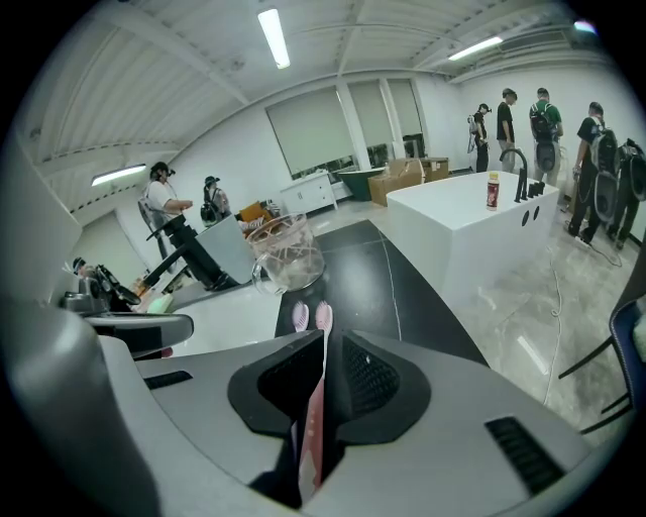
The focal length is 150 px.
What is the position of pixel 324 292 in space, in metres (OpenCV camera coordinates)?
(-0.010, 0.045, 0.197)

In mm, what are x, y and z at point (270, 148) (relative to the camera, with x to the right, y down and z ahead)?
(-1303, -2280, 2668)

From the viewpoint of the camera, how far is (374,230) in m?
0.286

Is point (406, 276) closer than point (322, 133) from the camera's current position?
Yes

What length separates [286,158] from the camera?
2.857m

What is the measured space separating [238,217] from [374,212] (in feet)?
9.497

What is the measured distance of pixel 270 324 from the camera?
0.620 feet

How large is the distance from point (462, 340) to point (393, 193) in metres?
1.156

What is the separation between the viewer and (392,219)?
1.103 meters

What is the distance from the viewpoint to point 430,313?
0.127 m

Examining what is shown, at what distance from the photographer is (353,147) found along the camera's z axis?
2.922 m

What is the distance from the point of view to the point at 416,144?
2.898 metres

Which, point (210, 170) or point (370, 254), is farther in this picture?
point (210, 170)

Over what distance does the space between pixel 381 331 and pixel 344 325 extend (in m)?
0.037

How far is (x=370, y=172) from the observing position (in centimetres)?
249.6

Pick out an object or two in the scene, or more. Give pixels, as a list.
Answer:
- glass cup (287, 252)
- pink toothbrush (321, 326)

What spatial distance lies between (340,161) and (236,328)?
364.3cm

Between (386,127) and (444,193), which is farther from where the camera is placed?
(386,127)
